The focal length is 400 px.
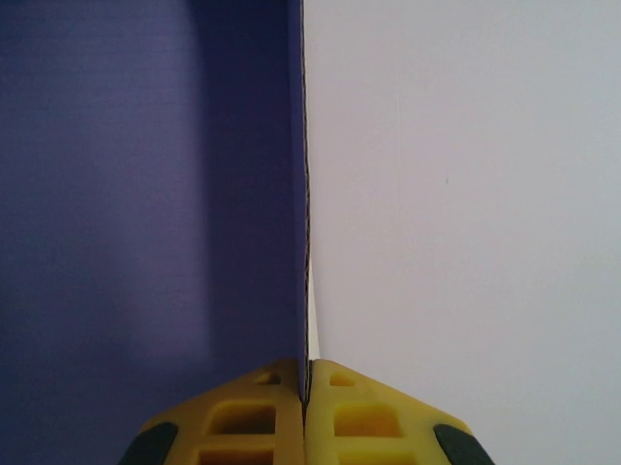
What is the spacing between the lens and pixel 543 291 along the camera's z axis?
0.480 metres

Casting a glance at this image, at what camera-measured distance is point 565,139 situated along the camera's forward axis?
1.401ft

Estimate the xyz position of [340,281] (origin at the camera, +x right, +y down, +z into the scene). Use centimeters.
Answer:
(4.0, 6.7, 54.5)

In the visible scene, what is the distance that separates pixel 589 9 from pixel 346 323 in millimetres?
446

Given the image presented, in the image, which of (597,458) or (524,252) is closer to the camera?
(524,252)

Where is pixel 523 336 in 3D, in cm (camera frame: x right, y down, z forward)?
(26.9, 13.2, 50.4)

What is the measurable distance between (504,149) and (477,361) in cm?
27.8

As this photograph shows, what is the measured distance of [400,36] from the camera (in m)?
0.434

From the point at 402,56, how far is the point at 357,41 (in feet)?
0.176

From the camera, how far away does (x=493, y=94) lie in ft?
1.404

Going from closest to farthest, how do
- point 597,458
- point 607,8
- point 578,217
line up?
1. point 607,8
2. point 578,217
3. point 597,458

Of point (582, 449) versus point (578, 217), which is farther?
point (582, 449)

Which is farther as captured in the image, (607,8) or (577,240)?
(577,240)

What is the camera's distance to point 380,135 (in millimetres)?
472

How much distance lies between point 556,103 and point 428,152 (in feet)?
0.448

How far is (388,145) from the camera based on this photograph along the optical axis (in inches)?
18.64

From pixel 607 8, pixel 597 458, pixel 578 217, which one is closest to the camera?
pixel 607 8

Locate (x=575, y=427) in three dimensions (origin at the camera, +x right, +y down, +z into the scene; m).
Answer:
(0.353, 0.260, 0.529)

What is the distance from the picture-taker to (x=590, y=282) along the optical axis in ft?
1.529

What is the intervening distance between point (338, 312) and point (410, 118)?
274 millimetres

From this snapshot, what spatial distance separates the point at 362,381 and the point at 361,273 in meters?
0.458

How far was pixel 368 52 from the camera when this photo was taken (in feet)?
1.472

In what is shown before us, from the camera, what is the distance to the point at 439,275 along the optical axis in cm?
50.6
